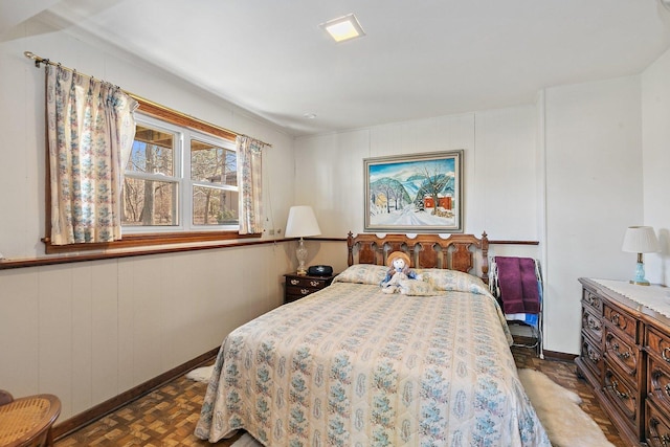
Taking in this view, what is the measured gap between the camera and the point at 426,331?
6.04ft

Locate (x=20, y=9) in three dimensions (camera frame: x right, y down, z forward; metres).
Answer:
(-1.41, -0.96, 1.37)

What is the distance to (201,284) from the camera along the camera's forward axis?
2.79m

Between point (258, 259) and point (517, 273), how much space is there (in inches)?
107

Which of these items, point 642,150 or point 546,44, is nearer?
point 546,44

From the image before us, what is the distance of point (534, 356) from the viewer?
292 centimetres

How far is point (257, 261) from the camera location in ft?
11.4

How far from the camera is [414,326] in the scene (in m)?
1.93

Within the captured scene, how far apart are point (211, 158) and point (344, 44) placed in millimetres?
1750

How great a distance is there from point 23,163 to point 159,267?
41.4 inches

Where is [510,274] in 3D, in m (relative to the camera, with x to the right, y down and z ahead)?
(1.71, 0.50, 2.97)

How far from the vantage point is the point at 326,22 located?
1.85 meters

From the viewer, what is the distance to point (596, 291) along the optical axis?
227cm

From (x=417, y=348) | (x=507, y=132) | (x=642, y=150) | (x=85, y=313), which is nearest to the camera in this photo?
(x=417, y=348)

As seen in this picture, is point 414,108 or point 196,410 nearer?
point 196,410

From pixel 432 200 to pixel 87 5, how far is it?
3256 mm

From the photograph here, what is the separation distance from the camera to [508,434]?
4.10 feet

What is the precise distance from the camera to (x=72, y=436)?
185 cm

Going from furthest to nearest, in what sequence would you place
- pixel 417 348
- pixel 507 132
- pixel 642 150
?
pixel 507 132, pixel 642 150, pixel 417 348

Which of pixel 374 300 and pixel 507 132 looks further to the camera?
pixel 507 132

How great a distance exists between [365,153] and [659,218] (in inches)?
109

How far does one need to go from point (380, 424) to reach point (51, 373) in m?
1.93

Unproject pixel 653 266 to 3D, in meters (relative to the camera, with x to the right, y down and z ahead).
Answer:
(2.47, 0.33, 2.37)
